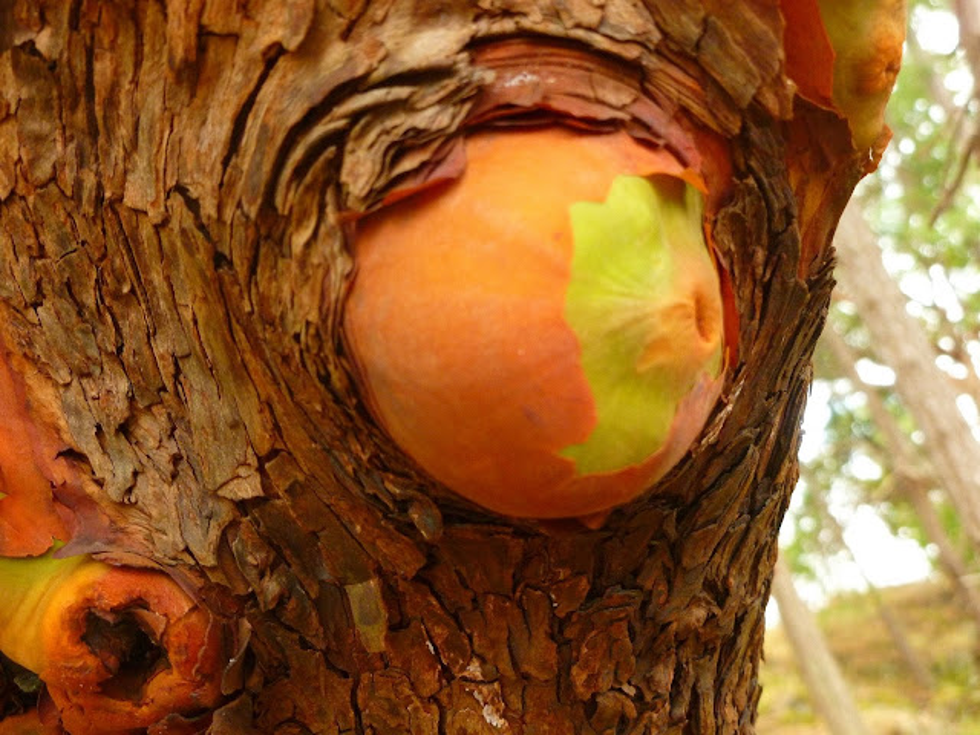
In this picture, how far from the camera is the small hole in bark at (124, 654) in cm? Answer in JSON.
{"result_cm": 36.7}
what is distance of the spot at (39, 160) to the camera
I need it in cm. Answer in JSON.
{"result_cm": 35.1}
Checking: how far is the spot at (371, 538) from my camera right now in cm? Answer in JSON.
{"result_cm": 33.9}
